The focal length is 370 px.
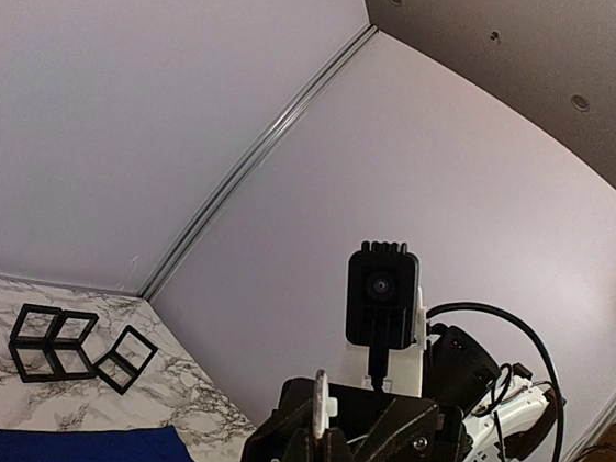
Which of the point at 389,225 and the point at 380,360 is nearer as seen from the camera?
the point at 380,360

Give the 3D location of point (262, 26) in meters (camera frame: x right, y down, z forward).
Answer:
(-0.093, -0.417, 0.675)

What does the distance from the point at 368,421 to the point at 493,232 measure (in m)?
0.673

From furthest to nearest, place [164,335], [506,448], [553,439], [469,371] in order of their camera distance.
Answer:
[164,335], [553,439], [506,448], [469,371]

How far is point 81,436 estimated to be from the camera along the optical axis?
373 mm

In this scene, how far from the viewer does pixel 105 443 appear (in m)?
0.393

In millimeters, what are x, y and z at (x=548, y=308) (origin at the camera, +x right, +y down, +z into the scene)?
(499, 156, 645)

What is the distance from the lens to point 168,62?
0.574m

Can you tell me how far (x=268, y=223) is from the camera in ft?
2.853

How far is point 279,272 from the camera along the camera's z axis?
0.833 metres

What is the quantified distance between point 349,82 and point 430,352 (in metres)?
0.802

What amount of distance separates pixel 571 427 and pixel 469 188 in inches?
22.66

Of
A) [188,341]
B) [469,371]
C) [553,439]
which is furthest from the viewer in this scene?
[188,341]

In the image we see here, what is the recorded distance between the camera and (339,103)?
2.924 ft

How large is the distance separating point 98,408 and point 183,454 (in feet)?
0.499

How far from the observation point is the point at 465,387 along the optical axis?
221mm

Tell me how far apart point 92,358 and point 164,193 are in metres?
0.385

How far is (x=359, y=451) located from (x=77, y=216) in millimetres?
689

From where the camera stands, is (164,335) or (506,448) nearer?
(506,448)

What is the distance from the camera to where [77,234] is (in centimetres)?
63.2

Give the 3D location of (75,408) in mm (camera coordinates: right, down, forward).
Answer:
(-330, 244, 408)

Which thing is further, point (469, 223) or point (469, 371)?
point (469, 223)

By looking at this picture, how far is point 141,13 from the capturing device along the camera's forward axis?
1.550 ft
